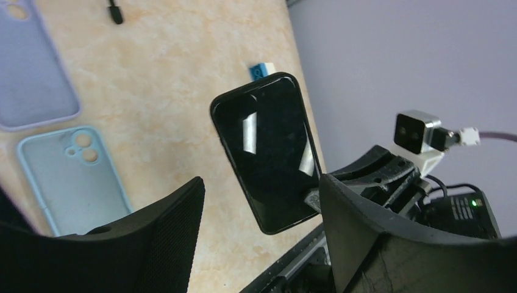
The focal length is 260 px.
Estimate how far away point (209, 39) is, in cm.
50.1
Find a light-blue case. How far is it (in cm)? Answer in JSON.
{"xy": [76, 185], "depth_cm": 28.0}
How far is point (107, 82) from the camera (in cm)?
33.0
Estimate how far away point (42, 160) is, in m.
0.262
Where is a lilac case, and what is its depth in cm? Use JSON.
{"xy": [38, 96], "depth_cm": 26.8}
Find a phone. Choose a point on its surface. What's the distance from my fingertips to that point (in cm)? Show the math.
Where the fingertips would meet: at (262, 180), depth ≈ 14.9 cm
Phone: at (259, 115), depth ≈ 20.7 cm
Forward = object depth − fingertip depth = 20.7 − 14.9 = 5.8 cm
Right of the fingertips ≈ -0.3 cm
Down from the fingertips ≈ -4.3 cm
Straight-line distance = √(forward² + right² + down²) = √(5.8² + (-0.3)² + (-4.3)²) = 7.2 cm
